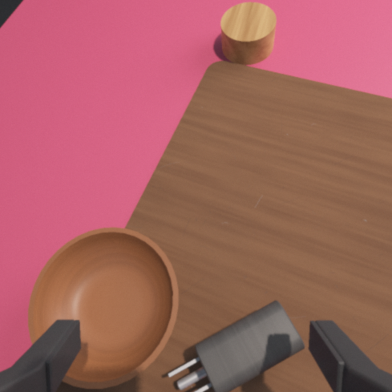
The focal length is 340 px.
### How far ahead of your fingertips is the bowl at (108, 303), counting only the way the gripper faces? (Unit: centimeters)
8 centimeters.

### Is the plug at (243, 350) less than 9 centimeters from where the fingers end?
Yes.

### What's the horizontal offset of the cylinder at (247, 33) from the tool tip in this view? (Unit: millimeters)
Right: 40 millimeters.

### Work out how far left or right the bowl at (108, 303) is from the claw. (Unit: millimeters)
Left: 52 millimeters.

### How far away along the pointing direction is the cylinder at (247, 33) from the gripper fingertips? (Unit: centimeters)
15 centimeters.

